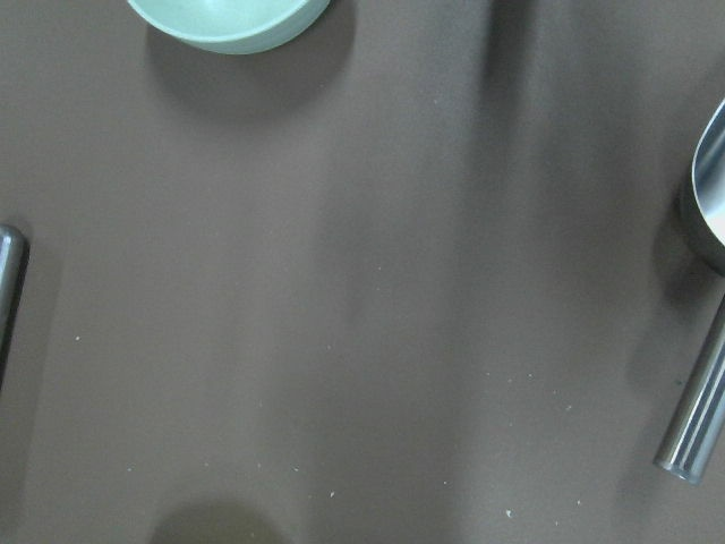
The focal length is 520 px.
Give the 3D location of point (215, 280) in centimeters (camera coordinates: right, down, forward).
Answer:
(-8.9, 0.6, 31.7)

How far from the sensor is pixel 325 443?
11.79 inches

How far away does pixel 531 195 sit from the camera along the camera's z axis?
289 millimetres

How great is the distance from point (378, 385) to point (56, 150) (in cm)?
25.7

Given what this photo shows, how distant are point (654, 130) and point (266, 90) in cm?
22.1

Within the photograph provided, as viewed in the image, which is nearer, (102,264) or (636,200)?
(636,200)

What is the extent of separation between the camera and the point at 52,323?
0.333 meters

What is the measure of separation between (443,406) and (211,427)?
138 millimetres

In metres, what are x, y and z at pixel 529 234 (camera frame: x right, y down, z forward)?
(0.091, -0.020, 0.288)

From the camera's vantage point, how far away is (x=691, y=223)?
24.3 centimetres

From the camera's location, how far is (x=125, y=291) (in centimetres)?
32.6

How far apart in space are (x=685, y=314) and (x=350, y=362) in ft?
0.590

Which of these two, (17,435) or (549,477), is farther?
(17,435)

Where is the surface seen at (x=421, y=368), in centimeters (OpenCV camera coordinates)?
(3.3, 5.5, 29.3)

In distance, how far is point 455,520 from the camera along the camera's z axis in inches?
11.22

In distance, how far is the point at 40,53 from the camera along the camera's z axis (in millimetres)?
347

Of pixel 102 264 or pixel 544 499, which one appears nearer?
pixel 544 499

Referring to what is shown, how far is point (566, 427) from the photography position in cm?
27.8

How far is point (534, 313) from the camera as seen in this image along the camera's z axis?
28.5 cm

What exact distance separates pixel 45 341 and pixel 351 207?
0.214 m

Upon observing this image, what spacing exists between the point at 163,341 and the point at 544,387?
0.223m
